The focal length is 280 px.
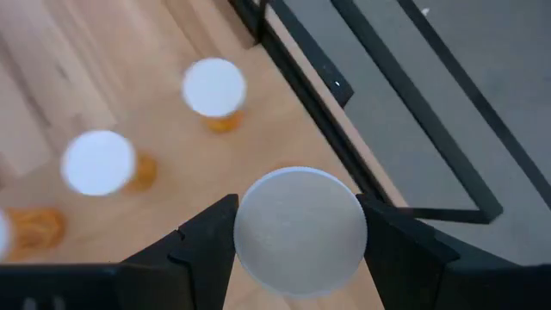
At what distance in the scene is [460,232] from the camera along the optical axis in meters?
1.224

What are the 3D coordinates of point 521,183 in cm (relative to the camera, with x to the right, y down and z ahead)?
(114.8, 12.7, 128.7)

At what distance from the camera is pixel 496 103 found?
52.32 inches

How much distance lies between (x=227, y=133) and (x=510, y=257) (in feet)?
5.023

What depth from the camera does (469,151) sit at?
4.205 feet

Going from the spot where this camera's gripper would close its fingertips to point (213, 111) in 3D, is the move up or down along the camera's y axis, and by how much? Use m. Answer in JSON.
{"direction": "up", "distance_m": 0.051}

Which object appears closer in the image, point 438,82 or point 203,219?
point 203,219

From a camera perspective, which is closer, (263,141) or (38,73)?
(263,141)

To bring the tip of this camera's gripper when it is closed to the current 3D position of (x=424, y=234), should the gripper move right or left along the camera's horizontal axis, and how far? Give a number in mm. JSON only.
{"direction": "right", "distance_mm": 28}

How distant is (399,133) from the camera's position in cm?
124.9

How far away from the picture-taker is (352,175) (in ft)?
0.936

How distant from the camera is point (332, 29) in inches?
50.92

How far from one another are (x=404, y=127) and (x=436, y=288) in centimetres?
132.7

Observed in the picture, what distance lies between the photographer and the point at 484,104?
1.323 m

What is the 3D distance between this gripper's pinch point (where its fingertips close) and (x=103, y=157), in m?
0.153

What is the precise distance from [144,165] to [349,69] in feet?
3.939

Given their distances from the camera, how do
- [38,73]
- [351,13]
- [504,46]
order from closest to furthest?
1. [351,13]
2. [38,73]
3. [504,46]

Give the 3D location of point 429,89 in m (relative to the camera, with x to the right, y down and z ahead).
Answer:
(0.728, -0.315, 1.303)

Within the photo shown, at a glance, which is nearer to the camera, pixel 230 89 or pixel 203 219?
pixel 203 219

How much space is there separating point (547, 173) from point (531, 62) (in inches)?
21.72

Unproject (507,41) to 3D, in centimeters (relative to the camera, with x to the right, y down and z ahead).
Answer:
(116.5, -57.2, 138.4)

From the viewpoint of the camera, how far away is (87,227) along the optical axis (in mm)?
245

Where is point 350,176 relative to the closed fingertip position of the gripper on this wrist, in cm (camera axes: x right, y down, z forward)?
(6.5, 0.2, 16.6)

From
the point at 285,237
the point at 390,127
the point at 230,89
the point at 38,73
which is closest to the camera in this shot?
the point at 285,237

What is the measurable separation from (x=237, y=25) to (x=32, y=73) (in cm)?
23.3

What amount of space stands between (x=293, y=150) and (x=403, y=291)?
20.5 centimetres

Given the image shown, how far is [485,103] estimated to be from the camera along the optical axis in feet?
4.348
